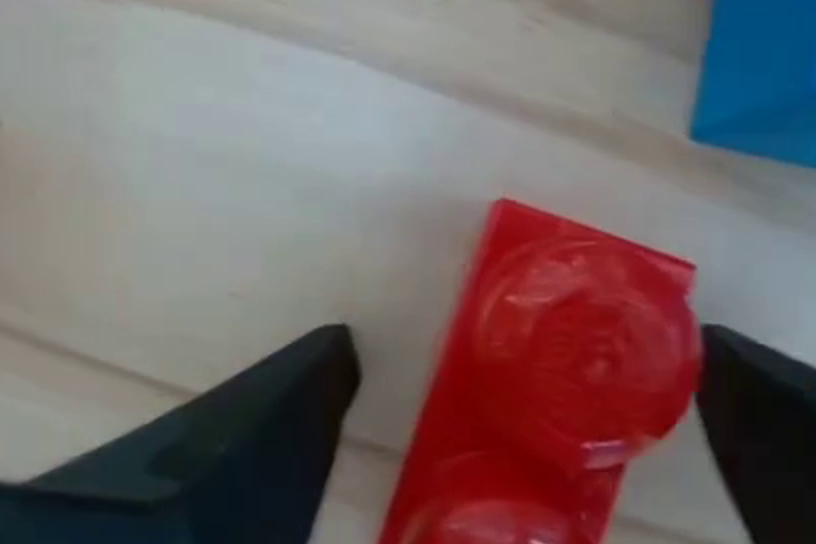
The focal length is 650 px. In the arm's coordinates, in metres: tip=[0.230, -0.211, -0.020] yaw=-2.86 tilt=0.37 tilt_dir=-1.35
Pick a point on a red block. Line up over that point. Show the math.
Red block: pixel (563, 379)
Going straight down, the gripper lands at: (523, 352)
Gap right in the picture: about 0.001 m
Gap up in the picture: about 0.003 m
Picture right, in the arm's axes = (cos(yaw), sin(yaw)) = (cos(-2.86), sin(-2.86)) = (-0.961, -0.278)
Picture up, in the arm's axes = (-sin(yaw), cos(yaw)) = (0.278, -0.961)
Move = gap right * picture right + gap up * picture up = 0.001 * (-0.961, -0.278) + 0.003 * (0.278, -0.961) = (0.000, -0.003) m
Goal = tip + move = (0.230, -0.211) + (0.000, -0.003) = (0.230, -0.214) m
Distance to move = sqrt(0.000^2 + (-0.003)^2) = 0.003 m
Lined up before the move (within 0.02 m)? 0.003 < 0.02, so yes
